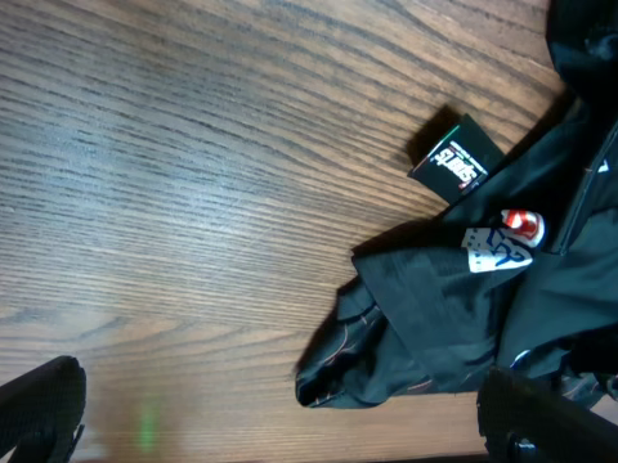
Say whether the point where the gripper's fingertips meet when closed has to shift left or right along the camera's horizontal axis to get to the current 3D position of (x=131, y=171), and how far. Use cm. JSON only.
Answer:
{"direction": "left", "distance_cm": 5.4}

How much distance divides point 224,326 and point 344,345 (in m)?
0.07

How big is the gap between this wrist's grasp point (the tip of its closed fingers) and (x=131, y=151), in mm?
89

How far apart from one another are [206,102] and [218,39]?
2.0 cm

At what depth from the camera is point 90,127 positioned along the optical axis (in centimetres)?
12.6

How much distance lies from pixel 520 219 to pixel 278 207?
0.10m

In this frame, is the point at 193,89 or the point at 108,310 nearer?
the point at 193,89

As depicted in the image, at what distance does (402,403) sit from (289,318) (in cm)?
17.1

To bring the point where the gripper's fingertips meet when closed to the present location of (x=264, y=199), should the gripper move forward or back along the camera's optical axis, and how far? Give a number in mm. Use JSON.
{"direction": "forward", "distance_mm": 68}

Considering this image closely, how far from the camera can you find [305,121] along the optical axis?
0.14m

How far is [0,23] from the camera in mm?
102

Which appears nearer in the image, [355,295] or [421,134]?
[421,134]

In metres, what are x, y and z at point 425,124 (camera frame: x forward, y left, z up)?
(0.157, -0.043, 0.040)

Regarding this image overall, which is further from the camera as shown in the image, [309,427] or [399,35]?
[309,427]

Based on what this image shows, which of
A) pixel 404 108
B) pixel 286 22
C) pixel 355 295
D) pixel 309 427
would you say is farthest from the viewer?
pixel 309 427

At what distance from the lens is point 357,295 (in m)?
0.21

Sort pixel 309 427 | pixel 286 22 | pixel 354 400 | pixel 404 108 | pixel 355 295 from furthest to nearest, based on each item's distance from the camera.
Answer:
pixel 309 427 → pixel 354 400 → pixel 355 295 → pixel 404 108 → pixel 286 22

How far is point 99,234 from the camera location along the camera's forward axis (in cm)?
15.4

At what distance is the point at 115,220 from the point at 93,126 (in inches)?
1.54

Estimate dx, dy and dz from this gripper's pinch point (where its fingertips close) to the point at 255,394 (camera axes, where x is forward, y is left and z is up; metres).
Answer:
(0.175, 0.029, -0.072)

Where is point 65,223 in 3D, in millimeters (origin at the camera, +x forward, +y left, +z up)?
(147, 89, 3)

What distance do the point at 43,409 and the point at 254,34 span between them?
0.11 m

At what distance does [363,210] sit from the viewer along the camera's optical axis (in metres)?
0.18

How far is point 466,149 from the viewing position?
162mm

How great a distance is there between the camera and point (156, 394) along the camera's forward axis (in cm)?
24.2

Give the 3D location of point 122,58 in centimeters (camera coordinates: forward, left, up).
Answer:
(11.5, 5.3, 4.9)

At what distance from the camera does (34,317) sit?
175 millimetres
